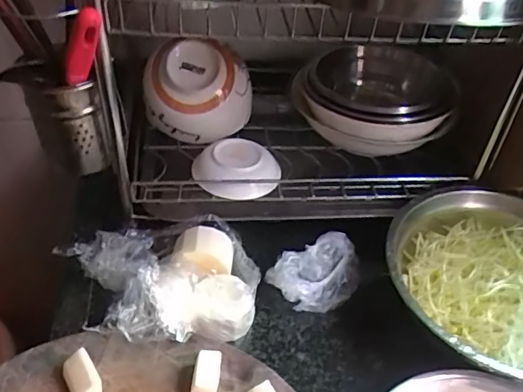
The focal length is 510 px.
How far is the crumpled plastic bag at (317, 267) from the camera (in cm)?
51.9
